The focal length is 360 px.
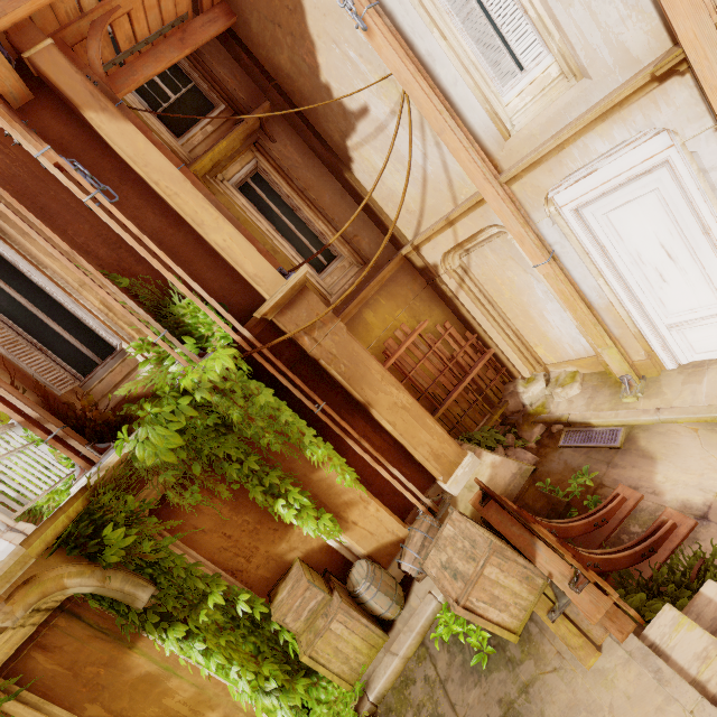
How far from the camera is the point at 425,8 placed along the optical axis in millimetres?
4879

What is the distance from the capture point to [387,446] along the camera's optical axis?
605cm

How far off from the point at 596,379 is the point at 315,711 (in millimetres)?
7483

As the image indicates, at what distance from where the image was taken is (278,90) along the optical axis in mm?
6652

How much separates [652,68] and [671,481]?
525cm

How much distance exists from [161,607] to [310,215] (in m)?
6.86

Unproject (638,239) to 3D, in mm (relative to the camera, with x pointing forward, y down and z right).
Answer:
(5336, -1776, 4160)

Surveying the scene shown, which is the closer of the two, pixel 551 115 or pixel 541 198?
pixel 551 115

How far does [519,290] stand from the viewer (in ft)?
23.7

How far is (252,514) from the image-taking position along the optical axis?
529 centimetres

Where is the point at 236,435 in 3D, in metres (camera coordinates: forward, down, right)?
(4.80, 1.03, -1.63)

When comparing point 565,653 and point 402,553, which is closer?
point 565,653

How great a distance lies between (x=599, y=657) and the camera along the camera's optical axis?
11.5 feet

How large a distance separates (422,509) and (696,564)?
3.42 meters

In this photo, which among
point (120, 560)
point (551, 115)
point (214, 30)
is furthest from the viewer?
point (214, 30)

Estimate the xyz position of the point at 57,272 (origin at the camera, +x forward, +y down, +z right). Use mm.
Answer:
(4551, -1088, -3818)

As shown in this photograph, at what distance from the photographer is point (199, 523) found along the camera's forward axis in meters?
5.04

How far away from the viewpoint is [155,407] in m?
4.36

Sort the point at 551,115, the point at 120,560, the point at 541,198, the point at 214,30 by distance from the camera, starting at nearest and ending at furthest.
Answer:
the point at 120,560
the point at 551,115
the point at 541,198
the point at 214,30

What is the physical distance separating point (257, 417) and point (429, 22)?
584 centimetres

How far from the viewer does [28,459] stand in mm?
3949

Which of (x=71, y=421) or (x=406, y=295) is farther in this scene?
(x=406, y=295)

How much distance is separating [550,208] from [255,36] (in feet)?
19.2
